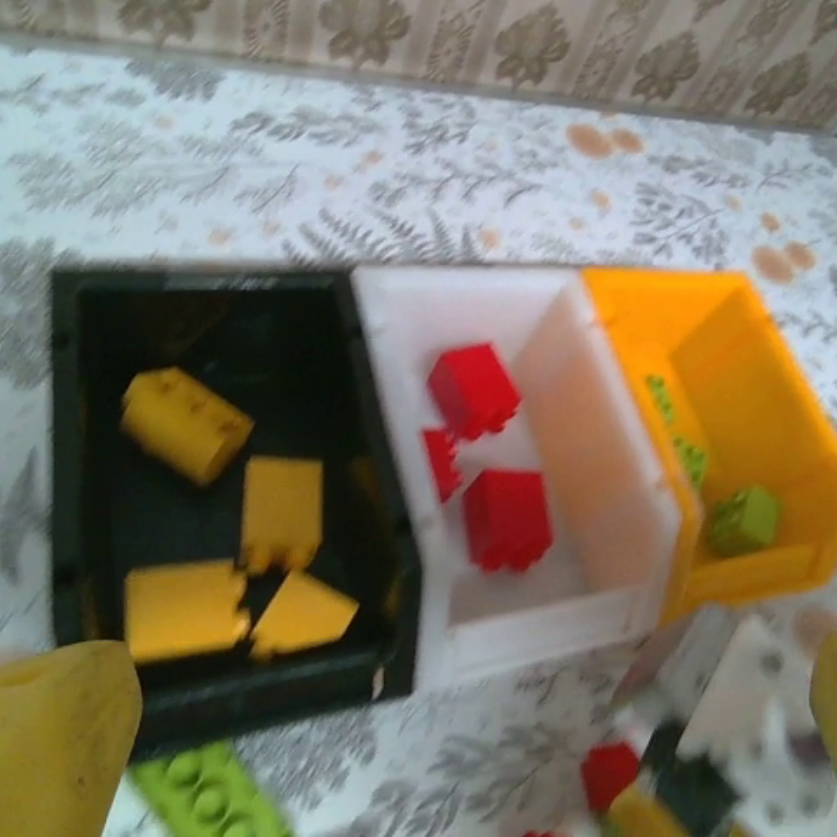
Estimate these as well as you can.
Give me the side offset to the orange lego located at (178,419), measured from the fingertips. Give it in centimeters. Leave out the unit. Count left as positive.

12

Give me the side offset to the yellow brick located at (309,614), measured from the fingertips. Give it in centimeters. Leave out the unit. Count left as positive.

6

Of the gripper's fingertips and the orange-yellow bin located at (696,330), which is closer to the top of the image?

the orange-yellow bin located at (696,330)

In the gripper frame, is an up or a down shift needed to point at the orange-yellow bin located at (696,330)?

down

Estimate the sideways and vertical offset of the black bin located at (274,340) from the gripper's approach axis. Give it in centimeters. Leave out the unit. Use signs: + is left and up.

(9, -4)

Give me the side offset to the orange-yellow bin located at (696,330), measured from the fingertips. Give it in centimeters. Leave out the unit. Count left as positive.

-15

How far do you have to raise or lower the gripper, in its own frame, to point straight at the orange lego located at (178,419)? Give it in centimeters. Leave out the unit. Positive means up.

-6

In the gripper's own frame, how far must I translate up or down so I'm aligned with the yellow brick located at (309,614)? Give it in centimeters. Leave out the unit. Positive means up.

-12

